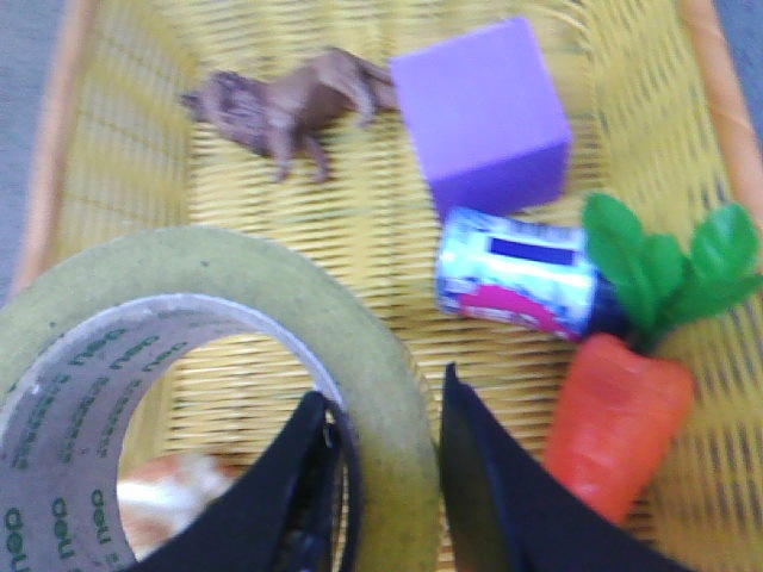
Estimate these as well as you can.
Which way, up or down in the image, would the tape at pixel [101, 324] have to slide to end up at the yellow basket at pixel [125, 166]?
up
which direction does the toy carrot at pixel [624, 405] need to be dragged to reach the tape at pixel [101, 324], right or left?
left
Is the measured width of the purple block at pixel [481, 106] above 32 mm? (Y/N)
Y
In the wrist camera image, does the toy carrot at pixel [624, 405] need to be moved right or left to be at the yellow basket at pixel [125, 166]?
left
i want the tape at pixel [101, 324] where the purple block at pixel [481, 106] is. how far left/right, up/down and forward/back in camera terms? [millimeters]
98 mm to the right, 78 mm up and 123 mm forward
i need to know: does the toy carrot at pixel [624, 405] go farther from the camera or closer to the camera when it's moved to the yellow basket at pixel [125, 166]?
farther
